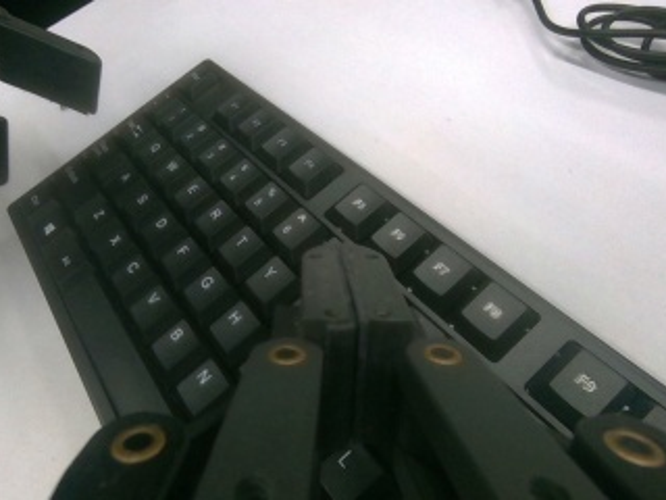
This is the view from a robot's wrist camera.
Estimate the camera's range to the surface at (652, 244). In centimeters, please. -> About 15.9 cm.
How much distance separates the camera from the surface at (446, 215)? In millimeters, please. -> About 179 mm.
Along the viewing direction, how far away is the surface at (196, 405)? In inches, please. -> About 5.2 in.
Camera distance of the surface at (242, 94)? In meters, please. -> About 0.207 m.
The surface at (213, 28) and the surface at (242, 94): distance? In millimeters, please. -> About 110 mm.
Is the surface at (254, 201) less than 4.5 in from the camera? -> No.
